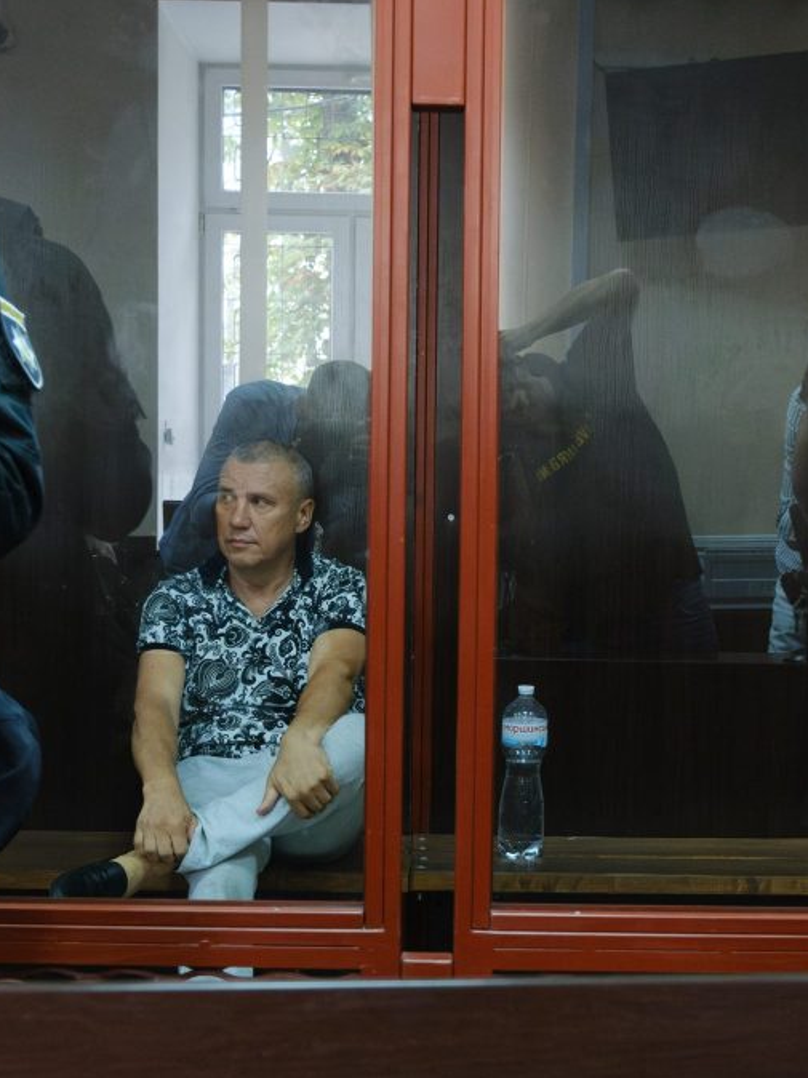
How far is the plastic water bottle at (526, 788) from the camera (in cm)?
237.3
